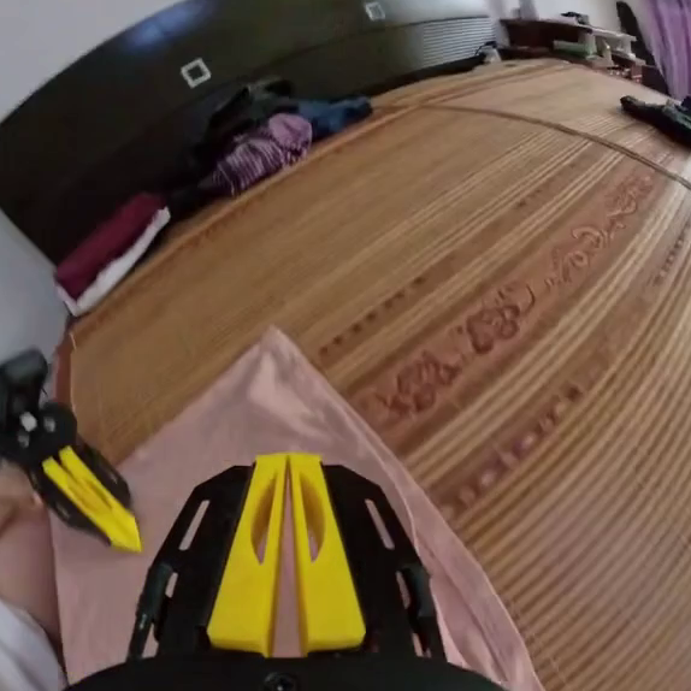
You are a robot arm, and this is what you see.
Tell me how far it is between the surface at 90,523 and the surface at 352,567. Answer: Around 29.5 cm.
I need to know: is the surface at 352,567 nearer the camera than the surface at 63,217 is? Return a boolean. Answer: true
Would you say the surface at 568,514 is behind the surface at 367,195, depth-wise, from the camera's view? Return a boolean. Answer: false
